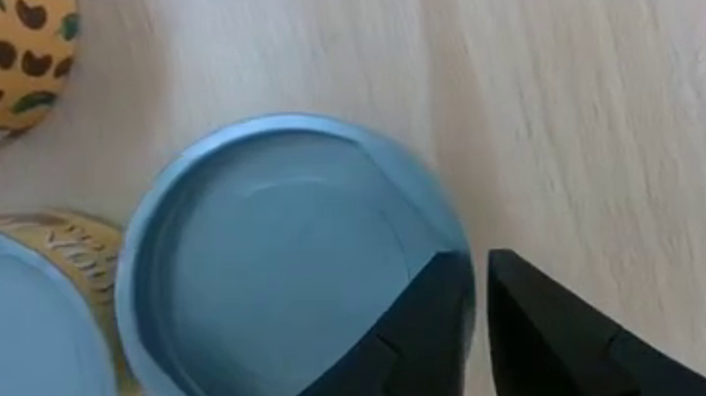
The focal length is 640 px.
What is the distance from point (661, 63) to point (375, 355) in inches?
4.13

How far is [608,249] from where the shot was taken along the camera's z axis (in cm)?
14.1

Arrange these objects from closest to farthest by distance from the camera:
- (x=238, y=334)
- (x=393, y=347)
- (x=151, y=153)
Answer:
(x=393, y=347)
(x=238, y=334)
(x=151, y=153)

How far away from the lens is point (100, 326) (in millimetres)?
118

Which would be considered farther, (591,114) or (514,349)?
(591,114)

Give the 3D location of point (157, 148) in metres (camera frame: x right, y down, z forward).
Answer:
(-0.044, -0.012, 0.150)

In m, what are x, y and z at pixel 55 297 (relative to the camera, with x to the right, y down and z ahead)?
(-0.053, 0.018, 0.121)

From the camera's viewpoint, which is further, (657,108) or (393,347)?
(657,108)

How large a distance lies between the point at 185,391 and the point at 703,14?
26.8 centimetres

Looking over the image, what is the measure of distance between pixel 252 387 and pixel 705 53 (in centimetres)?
25.1

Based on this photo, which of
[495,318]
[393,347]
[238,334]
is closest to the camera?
[393,347]

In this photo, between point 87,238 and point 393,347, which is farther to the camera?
point 87,238

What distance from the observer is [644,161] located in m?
0.138

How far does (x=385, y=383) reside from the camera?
63 mm

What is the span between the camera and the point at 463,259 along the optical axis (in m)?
0.105

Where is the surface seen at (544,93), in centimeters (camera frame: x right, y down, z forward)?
(4.3, -2.4, 13.9)

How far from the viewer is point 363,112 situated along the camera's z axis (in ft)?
0.472

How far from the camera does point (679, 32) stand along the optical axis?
0.134 meters

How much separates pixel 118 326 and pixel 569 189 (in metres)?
0.097

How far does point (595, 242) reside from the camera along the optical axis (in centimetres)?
14.1

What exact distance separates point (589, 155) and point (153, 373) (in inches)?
3.93

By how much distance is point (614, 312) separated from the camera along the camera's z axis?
0.466ft
